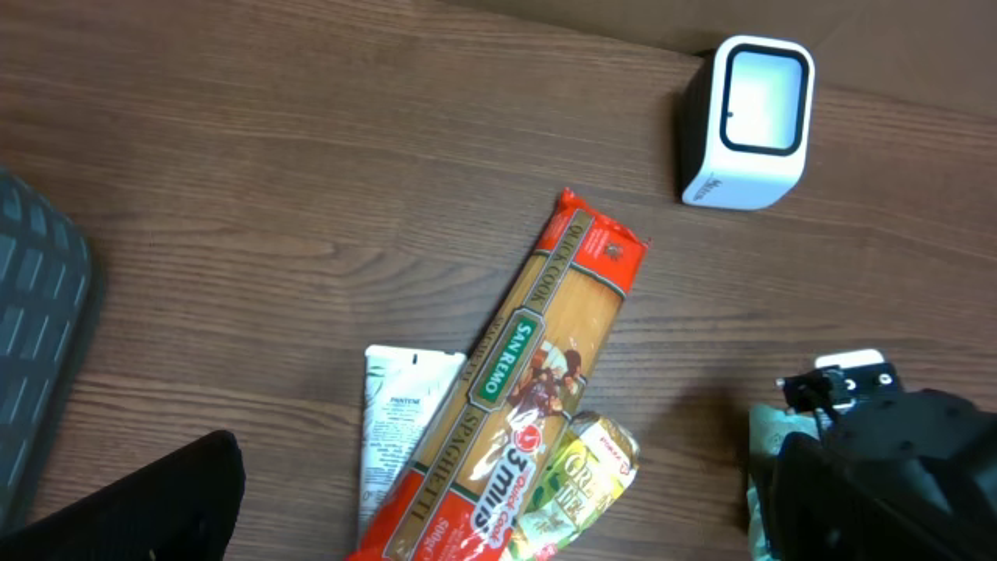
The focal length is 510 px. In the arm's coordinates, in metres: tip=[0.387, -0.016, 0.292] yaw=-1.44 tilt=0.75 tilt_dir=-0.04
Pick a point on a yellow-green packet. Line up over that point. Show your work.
Yellow-green packet: at (589, 472)
Spot straight below the gripper: (437, 435)
Offset right in the picture ≈ 0.104 m
Offset up in the picture ≈ -0.024 m
Picture right, in the arm's axes = (cos(yaw), sin(yaw)) = (cos(-1.44), sin(-1.44)) = (0.130, -0.991)
Picture up, in the arm's axes = (-sin(yaw), cos(yaw)) = (0.991, 0.130)
Move = offset right · picture right + offset up · picture up = 0.104 · (0.130, -0.991) + (-0.024) · (0.991, 0.130) = (-0.010, -0.106) m
New position = tip + move = (0.387, -0.016) + (-0.010, -0.106) = (0.377, -0.122) m
Distance to move = √((-0.010)² + (-0.106)²) = 0.106 m
Lined up before the move (within 0.02 m)? 0.106 ≥ 0.02, so no
